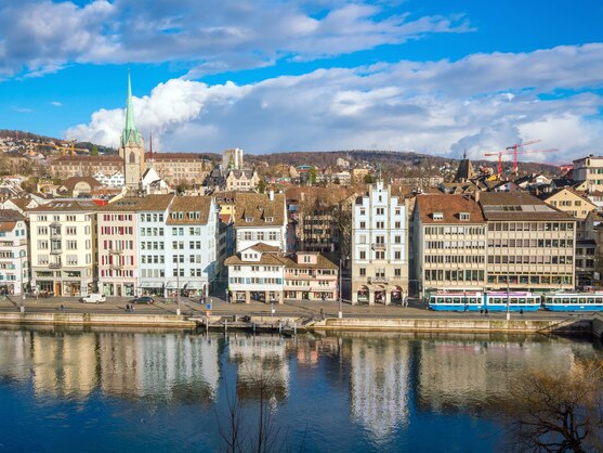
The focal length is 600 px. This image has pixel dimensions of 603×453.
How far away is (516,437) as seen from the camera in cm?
3970

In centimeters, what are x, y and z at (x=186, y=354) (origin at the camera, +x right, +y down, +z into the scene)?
(-1160, 1298, 6128)

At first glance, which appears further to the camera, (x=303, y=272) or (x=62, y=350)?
(x=303, y=272)

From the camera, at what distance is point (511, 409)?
45434 millimetres

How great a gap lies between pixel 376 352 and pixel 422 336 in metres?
8.47

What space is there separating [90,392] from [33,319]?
27.0 m

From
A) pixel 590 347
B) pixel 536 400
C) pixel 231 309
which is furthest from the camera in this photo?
pixel 231 309

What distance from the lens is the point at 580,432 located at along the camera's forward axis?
38979 millimetres

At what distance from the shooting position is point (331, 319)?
69.2 meters

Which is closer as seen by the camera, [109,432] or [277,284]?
[109,432]

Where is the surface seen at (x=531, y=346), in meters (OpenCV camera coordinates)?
(24.01, 12.52, 63.09)

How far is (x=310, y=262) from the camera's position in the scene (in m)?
77.9

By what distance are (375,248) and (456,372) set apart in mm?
24168

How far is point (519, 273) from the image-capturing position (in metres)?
75.7

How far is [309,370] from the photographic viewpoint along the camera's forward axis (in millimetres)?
55995

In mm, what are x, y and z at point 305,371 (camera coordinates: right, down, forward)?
(401, 13317, 55716)

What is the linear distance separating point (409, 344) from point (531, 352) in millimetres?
12112

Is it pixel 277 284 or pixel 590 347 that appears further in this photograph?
pixel 277 284

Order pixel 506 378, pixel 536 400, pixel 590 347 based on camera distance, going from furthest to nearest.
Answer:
pixel 590 347 > pixel 506 378 > pixel 536 400

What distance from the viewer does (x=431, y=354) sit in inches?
2391

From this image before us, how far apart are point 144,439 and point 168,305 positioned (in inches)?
1426

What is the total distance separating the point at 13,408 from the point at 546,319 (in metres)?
54.9

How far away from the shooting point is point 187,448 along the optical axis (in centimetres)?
4059
